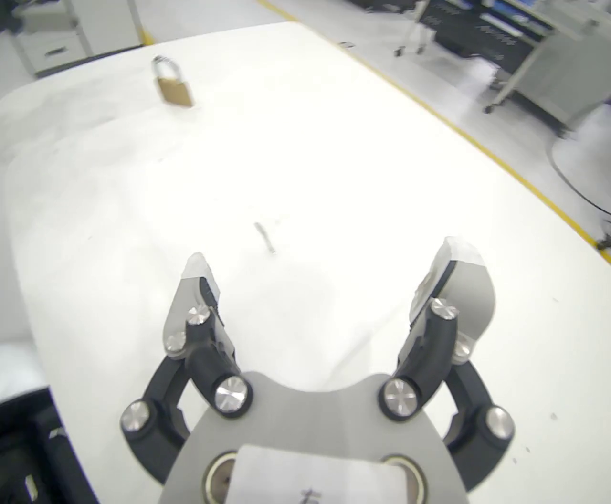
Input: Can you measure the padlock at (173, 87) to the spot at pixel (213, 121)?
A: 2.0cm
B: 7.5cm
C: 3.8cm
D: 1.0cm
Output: B
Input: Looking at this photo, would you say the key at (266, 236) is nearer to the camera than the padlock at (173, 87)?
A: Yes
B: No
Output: A
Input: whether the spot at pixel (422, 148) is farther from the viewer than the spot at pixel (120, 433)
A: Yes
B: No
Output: A
